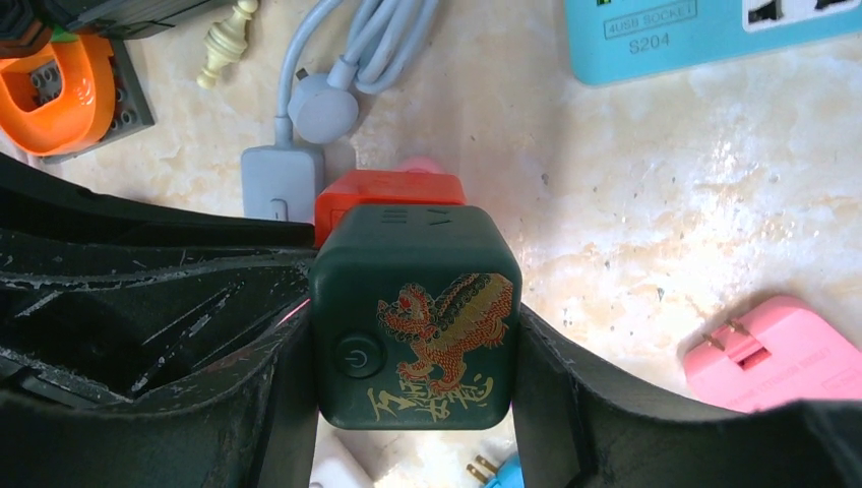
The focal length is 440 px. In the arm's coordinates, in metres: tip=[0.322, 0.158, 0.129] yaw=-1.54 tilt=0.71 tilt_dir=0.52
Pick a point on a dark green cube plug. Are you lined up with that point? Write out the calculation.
Dark green cube plug: pixel (414, 279)
Where the gripper would land, going straight down: (419, 307)
Gap right in the image ≈ 0.012 m
Gap up in the image ≈ 0.021 m
Image right, in the arm's axes = (cos(yaw), sin(yaw)) = (cos(-1.54), sin(-1.54)) = (0.031, -1.000)
Image up, in the arm's axes = (-sin(yaw), cos(yaw)) = (1.000, 0.031)
Move = gap right * image right + gap up * image up = 0.012 * (0.031, -1.000) + 0.021 * (1.000, 0.031) = (0.021, -0.011) m
Goal = tip + move = (0.322, 0.158) + (0.021, -0.011) = (0.343, 0.147) m
Length of the move = sqrt(0.021^2 + (-0.011)^2) = 0.024 m
Lined up (within 0.02 m)? 0.024 >= 0.02, so no
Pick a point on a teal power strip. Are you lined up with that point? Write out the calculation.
Teal power strip: pixel (635, 38)
Where the gripper would land, going straight down: (419, 307)
Gap right in the image ≈ 0.061 m
Gap up in the image ≈ 0.095 m
Image right, in the arm's axes = (cos(yaw), sin(yaw)) = (cos(-1.54), sin(-1.54)) = (0.031, -1.000)
Image up, in the arm's axes = (-sin(yaw), cos(yaw)) = (1.000, 0.031)
Move = gap right * image right + gap up * image up = 0.061 * (0.031, -1.000) + 0.095 * (1.000, 0.031) = (0.097, -0.058) m
Goal = tip + move = (0.322, 0.158) + (0.097, -0.058) = (0.419, 0.100) m
Length of the move = sqrt(0.097^2 + (-0.058)^2) = 0.113 m
Lined up (within 0.02 m)? 0.113 >= 0.02, so no
